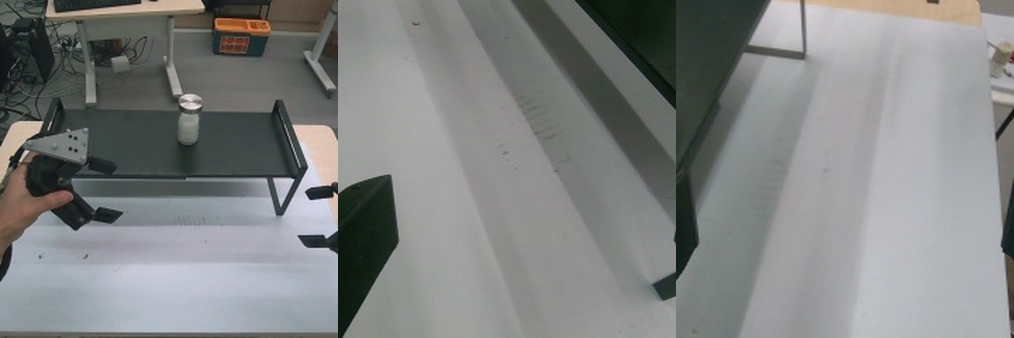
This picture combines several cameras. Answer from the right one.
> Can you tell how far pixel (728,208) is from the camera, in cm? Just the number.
38.4
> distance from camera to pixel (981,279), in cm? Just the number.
36.6
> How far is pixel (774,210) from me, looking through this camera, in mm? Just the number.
388
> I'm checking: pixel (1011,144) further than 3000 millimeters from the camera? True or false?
False.
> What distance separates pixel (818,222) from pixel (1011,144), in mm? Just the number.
1119
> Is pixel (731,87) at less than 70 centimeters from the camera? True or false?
True.
